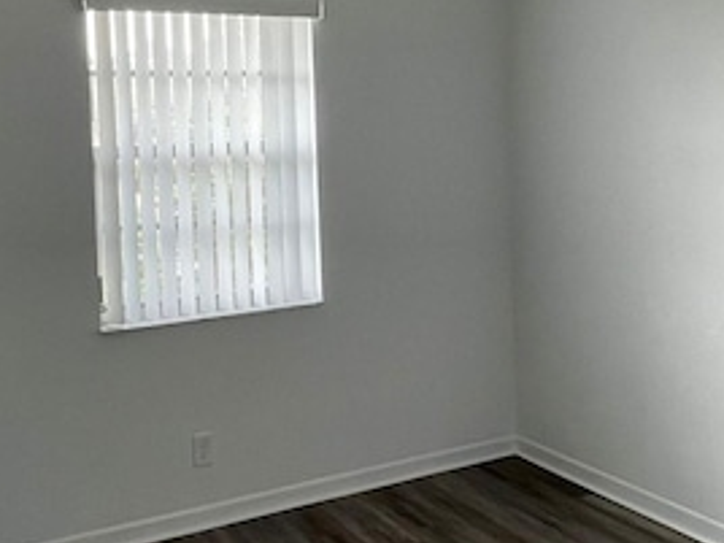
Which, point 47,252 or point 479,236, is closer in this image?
point 47,252

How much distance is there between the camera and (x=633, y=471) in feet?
11.8

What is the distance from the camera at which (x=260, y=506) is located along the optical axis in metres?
3.62

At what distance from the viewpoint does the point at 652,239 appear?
3.34 meters

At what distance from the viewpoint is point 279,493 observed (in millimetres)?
3659

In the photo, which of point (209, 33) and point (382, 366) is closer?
point (209, 33)

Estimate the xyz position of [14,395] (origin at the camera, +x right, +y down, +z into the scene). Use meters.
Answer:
(-1.25, 0.43, 3.11)

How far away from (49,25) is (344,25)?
1.21m

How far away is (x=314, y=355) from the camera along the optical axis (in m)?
3.67

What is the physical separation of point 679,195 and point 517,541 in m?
1.43

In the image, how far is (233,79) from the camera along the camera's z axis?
333 cm

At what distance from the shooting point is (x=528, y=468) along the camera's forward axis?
4.04 metres

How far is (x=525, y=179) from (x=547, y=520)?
4.79ft

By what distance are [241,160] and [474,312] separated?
1354 millimetres

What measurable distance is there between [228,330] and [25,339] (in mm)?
769

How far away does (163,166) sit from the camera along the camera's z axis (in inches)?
128

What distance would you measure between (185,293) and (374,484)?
48.1 inches

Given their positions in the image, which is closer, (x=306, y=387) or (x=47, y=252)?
(x=47, y=252)

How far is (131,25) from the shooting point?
309cm

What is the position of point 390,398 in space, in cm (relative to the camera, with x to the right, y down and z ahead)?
(12, 54, 387)

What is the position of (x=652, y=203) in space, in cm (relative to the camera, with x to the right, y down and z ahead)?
(113, -28, 331)
